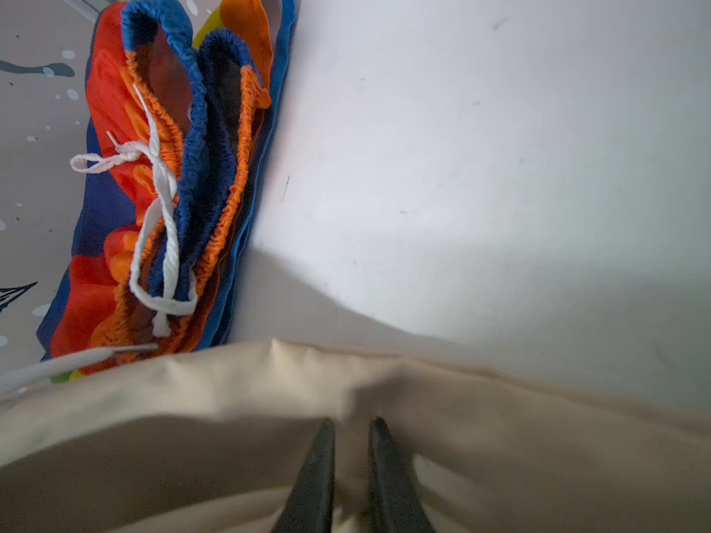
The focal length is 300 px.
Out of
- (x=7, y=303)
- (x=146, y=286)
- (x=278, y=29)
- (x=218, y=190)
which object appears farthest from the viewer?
(x=7, y=303)

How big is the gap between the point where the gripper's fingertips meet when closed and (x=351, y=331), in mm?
33

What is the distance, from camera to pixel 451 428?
0.086 metres

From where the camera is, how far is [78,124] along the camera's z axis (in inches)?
13.84

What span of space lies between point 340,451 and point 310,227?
0.288 feet

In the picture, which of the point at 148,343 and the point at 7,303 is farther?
the point at 7,303

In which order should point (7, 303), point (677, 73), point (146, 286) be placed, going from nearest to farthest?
point (677, 73) → point (146, 286) → point (7, 303)

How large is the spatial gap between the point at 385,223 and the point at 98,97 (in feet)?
0.678

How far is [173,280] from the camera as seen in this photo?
141 millimetres

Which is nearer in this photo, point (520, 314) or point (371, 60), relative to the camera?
point (520, 314)

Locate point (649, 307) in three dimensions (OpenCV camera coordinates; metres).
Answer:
(0.068, 0.009, 0.070)

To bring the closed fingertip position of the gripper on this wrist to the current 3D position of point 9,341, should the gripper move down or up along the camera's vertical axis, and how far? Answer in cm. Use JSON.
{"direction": "down", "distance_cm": 3.2}

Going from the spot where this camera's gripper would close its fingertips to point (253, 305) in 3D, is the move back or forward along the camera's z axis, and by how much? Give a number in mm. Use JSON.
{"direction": "forward", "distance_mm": 59}

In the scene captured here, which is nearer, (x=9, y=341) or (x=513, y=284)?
(x=513, y=284)

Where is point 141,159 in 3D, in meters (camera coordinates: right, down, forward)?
(-0.134, -0.063, 0.185)

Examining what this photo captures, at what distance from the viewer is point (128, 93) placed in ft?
0.550

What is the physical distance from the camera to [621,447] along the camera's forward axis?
2.68 inches

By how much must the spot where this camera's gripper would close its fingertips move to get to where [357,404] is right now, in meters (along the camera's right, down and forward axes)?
(0.003, -0.007, 0.003)

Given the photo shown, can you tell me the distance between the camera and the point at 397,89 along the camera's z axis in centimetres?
13.0

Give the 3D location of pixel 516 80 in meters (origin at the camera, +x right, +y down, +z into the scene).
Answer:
(0.054, -0.058, 0.099)

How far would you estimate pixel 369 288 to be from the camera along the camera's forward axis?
115 millimetres

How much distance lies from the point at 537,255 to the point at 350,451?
0.265 ft

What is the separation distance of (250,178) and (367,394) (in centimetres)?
13.1

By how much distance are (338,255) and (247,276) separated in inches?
2.50

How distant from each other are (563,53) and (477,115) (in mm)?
28

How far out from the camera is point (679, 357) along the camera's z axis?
0.217 ft

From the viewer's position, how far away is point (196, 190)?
15.8cm
